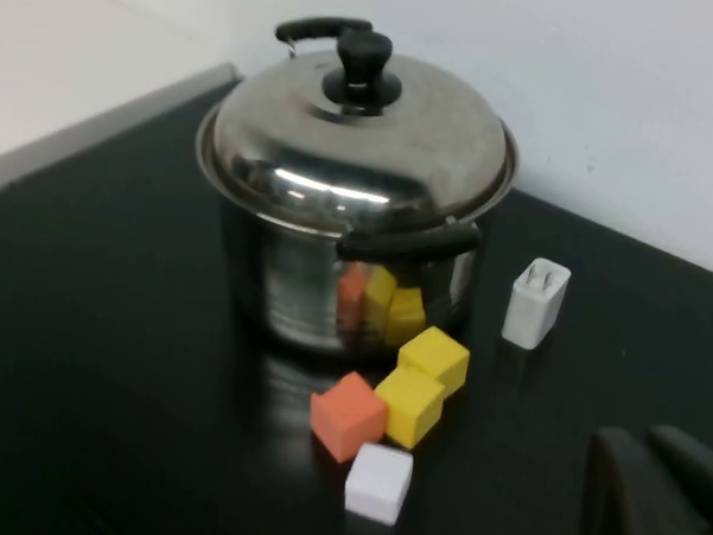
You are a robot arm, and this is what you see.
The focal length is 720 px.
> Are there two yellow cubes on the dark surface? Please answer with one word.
Yes
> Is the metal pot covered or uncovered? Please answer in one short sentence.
The pot is covered with its lid.
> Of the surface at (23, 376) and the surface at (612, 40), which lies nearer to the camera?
surface at (23, 376)
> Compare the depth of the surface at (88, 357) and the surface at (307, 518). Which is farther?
surface at (88, 357)
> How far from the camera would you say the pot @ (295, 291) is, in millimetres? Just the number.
478
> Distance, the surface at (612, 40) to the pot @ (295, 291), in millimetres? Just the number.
351
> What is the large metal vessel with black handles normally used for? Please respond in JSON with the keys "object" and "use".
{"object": "cooking pot", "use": "cooking food such as soups and stews"}
